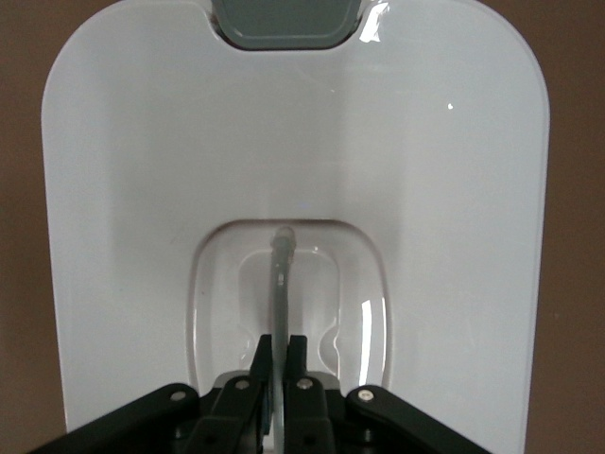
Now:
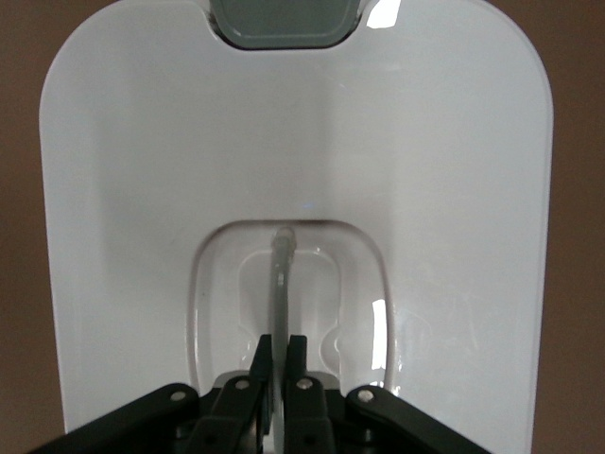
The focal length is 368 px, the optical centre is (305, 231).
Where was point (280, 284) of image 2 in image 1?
moved
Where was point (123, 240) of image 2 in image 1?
[128, 244]
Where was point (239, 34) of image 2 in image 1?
moved
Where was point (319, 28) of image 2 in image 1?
moved
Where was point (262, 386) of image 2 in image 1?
on the gripper
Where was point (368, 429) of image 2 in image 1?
on the gripper
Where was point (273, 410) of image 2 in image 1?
on the gripper
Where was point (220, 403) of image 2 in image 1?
on the gripper
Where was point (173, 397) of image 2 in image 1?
on the gripper
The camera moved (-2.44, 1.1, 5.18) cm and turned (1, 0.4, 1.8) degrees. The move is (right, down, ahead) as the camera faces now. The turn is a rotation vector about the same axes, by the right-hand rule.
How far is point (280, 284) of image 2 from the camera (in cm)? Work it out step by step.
In image 1: it moved, so can't triangulate
Depth by eye ≈ 15.6 cm
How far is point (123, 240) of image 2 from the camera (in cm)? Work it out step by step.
In image 1: (128, 244)
Lens distortion: small
Corrected for the turn = (128, 244) rotated by (-1, -0.4, -1.8) degrees = (125, 256)
Shift in y = 256 − 240 = 16 px
Pixels from centre = 256 − 231 = 25 px
Depth = (focal length × move down − pixels from centre × move ahead) / shift = (368 × 1.1 − 25 × 5.18) / 16 = (404.8 − 129.5) / 16 = 275.3 / 16 = 17.2 cm
